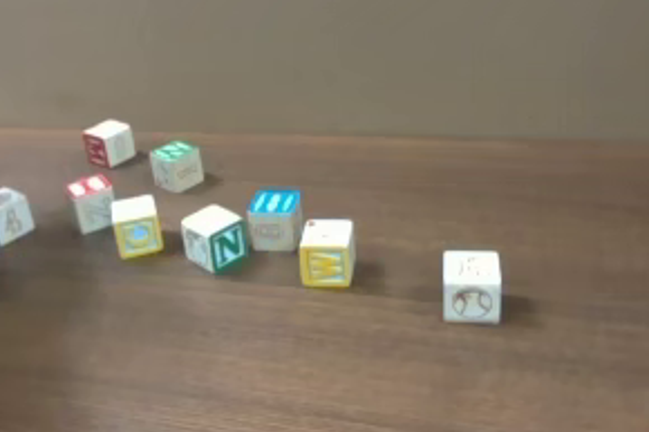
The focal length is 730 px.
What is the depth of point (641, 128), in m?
0.592
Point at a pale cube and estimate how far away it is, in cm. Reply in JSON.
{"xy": [471, 267], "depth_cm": 39.8}
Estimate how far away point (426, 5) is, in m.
0.593
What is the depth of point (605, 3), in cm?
55.8
